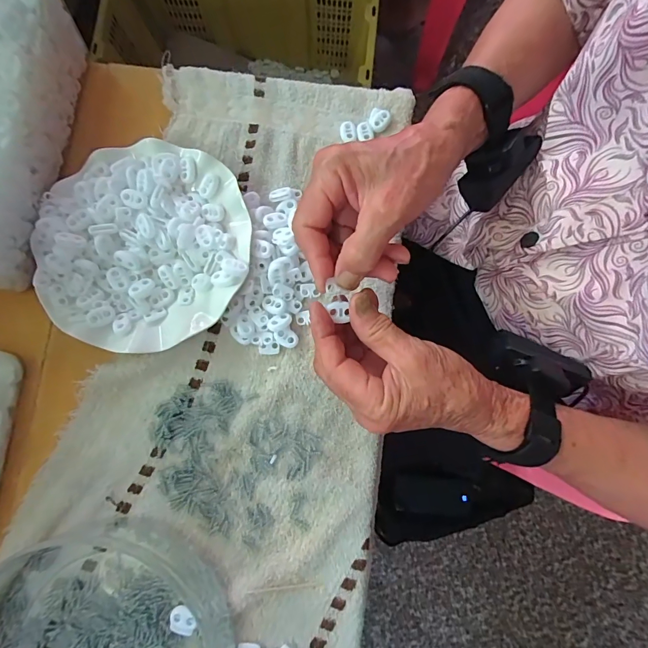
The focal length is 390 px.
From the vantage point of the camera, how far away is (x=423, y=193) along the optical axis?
238 mm

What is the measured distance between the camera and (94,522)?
1.060 feet

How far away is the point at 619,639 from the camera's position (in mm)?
768

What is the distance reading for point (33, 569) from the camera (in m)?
0.316

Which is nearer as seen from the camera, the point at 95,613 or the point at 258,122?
the point at 95,613

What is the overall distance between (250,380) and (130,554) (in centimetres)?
16.7

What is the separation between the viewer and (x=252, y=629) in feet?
1.031

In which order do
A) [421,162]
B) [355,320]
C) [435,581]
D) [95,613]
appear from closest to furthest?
[421,162]
[355,320]
[95,613]
[435,581]

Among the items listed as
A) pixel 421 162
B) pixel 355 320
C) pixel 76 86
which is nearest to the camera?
pixel 421 162

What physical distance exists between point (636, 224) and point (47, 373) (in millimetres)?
475

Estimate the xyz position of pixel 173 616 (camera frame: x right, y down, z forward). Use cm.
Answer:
(-11.5, 22.3, 29.9)

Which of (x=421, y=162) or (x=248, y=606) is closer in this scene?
(x=421, y=162)

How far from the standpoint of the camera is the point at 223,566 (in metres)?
0.322

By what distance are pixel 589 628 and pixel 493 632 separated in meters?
0.189

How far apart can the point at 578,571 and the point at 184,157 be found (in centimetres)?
101.2

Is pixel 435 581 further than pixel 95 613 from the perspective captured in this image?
Yes

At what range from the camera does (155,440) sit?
1.097ft

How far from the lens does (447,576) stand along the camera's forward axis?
787 mm

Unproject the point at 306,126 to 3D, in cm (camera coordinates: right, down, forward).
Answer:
(-1.6, -19.1, 37.8)

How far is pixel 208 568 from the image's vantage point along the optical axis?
314mm

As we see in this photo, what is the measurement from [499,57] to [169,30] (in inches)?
33.96

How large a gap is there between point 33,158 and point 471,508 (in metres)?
0.864

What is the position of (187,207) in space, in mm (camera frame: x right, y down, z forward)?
(-119, -101, 340)
